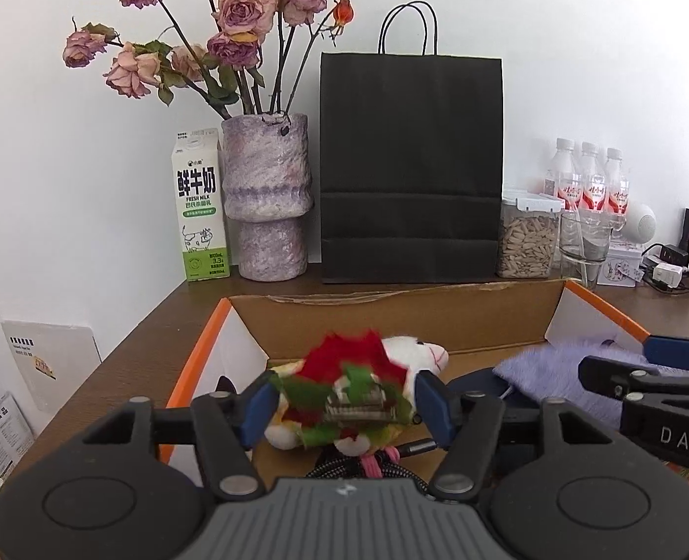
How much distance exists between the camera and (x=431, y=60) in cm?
42.6

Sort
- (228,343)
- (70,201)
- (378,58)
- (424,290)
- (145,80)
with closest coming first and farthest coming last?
(228,343) < (424,290) < (145,80) < (378,58) < (70,201)

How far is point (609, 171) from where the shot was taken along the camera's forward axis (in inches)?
20.51

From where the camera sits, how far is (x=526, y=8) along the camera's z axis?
0.453 meters

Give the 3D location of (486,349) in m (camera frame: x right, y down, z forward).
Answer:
(0.137, 0.067, 0.334)

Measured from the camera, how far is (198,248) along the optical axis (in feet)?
1.732

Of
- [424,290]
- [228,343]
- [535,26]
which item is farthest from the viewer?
[535,26]

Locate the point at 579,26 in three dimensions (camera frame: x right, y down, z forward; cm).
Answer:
(43.3, -47.4, 45.2)

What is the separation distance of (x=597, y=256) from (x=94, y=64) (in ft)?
3.109

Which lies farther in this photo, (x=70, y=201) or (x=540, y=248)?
(x=70, y=201)

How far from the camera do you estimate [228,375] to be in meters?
0.238

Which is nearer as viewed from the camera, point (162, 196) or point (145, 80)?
point (145, 80)

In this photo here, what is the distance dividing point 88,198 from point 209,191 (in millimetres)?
337

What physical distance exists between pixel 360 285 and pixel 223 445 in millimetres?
446

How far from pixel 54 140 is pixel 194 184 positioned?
43.0 centimetres

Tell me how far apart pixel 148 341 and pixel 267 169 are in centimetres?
26.2

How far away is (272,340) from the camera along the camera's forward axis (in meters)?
0.314

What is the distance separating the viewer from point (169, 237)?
62.7 centimetres

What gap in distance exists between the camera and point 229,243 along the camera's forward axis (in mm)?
563

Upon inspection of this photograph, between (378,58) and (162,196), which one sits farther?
(162,196)

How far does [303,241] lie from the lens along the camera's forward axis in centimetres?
54.9

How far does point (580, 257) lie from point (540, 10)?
448 millimetres

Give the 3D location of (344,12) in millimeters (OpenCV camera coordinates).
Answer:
(-1, -284, 315)
